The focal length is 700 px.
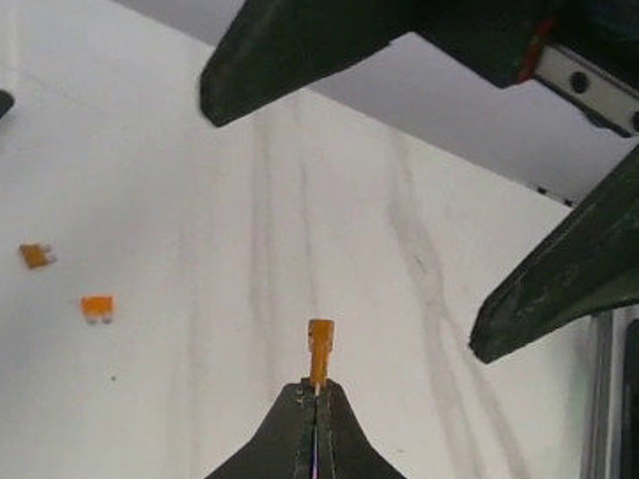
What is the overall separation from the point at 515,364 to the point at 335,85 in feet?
1.210

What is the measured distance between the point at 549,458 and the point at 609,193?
0.371 metres

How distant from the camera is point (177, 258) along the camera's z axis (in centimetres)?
48.5

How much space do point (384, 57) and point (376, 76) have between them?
0.024 metres

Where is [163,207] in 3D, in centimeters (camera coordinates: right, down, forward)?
(-11.5, -2.3, 51.9)

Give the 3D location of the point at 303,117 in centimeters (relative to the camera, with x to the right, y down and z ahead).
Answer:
(-1.5, -11.1, 65.6)

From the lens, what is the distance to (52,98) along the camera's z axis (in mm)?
574

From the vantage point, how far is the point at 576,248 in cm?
12.7

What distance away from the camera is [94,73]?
615 mm

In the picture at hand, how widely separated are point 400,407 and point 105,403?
18.5 cm

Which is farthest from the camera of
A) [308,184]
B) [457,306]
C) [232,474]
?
[308,184]

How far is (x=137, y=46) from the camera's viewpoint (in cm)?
66.3

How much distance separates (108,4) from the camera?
70.3cm

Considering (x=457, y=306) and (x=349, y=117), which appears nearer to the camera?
(x=457, y=306)

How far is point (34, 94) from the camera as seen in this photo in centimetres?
57.1

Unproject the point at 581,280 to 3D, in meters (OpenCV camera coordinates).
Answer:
(0.051, 0.008, 0.134)

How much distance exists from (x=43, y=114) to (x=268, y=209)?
0.635 ft

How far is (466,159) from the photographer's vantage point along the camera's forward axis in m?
0.681

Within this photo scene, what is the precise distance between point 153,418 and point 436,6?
28.0 centimetres

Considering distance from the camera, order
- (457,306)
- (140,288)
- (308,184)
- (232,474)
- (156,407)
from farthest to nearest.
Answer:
(308,184), (457,306), (140,288), (156,407), (232,474)

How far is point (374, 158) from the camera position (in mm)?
639

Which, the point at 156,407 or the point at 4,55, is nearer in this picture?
the point at 156,407

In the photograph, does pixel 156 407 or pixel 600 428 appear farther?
pixel 600 428
